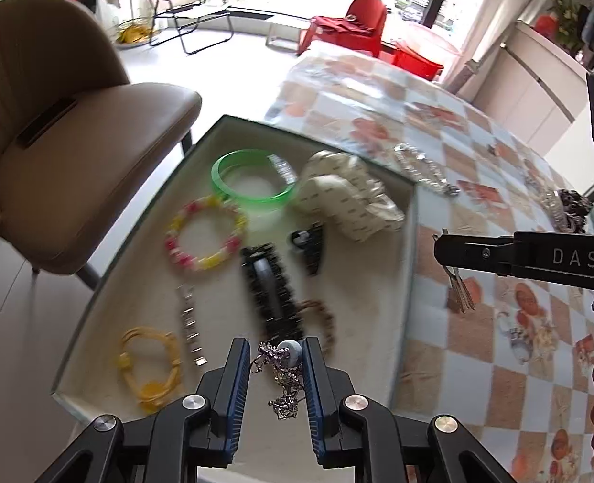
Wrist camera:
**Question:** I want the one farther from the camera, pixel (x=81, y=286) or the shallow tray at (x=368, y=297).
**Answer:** Pixel (x=81, y=286).

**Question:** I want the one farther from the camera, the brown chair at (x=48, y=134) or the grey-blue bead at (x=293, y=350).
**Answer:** The brown chair.

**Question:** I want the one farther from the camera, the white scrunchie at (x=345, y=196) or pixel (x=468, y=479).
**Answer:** The white scrunchie at (x=345, y=196).

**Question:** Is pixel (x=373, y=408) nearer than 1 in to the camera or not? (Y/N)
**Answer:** N.

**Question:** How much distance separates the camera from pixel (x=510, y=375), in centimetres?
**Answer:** About 22.5 cm.

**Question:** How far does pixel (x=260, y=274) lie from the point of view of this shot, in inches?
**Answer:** About 8.4 in.

